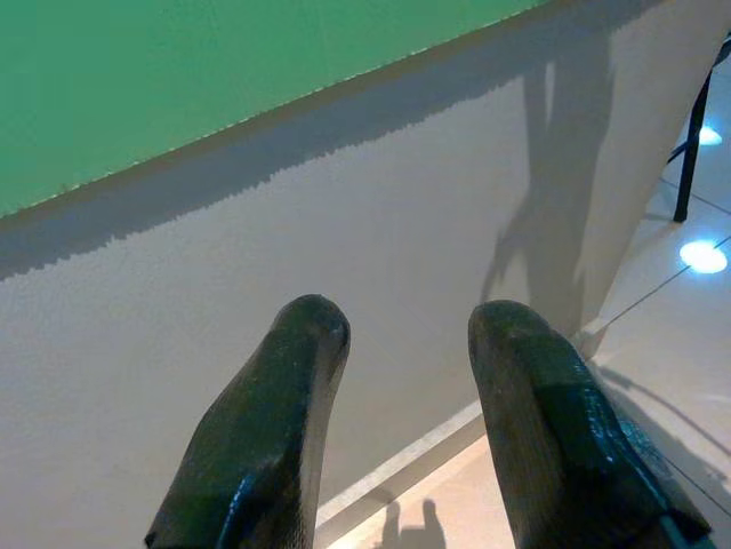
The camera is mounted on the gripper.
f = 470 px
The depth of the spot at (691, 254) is 90.1 cm.
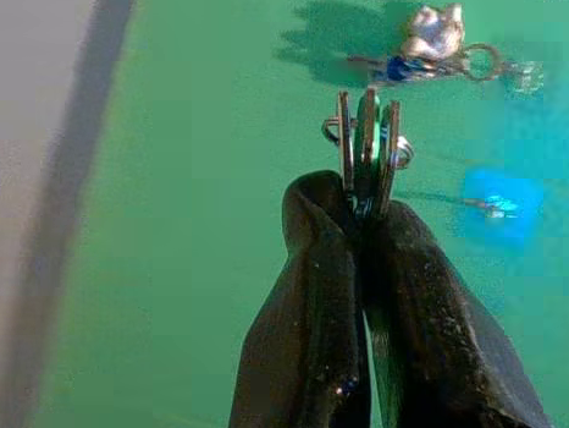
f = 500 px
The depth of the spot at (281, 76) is 39.1 cm.
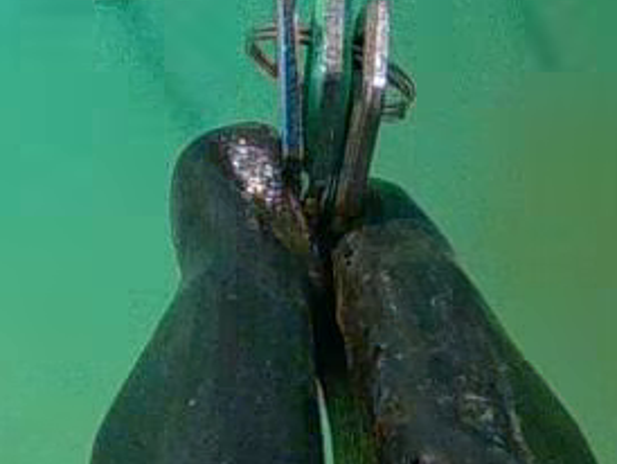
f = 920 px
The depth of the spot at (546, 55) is 23.5 cm.
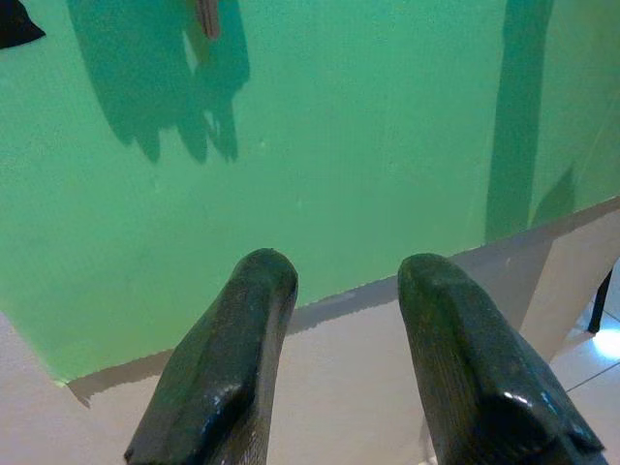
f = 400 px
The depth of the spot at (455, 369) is 6.6 cm.
